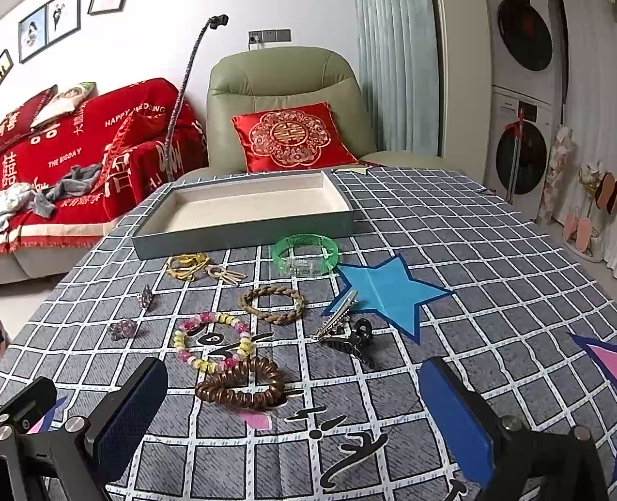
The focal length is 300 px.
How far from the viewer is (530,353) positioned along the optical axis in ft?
0.640

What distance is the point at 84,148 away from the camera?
1354mm

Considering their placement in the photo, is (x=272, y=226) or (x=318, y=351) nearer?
(x=318, y=351)

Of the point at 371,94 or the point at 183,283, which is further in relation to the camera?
the point at 371,94

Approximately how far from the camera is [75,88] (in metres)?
1.288

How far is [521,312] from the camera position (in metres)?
0.241

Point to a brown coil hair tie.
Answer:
(242, 383)

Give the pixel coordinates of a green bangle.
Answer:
(306,253)

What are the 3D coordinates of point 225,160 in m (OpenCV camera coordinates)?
(-0.355, -0.399, 1.231)

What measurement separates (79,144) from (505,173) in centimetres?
252.6

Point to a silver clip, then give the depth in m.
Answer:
(336,315), 0.246 m

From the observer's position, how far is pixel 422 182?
1.960 ft

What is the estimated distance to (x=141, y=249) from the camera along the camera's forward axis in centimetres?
34.7

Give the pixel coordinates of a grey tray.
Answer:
[242, 235]

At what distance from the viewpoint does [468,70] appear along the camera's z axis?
984mm

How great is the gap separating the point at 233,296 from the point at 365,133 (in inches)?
49.13

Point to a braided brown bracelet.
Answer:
(273, 304)

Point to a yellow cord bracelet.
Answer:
(187, 267)

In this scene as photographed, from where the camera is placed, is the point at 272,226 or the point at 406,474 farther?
the point at 272,226

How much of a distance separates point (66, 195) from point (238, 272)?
1.312m

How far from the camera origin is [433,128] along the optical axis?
1121 mm

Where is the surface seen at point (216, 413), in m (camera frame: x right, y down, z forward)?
(-0.061, 0.108, 0.171)

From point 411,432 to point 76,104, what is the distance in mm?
2147
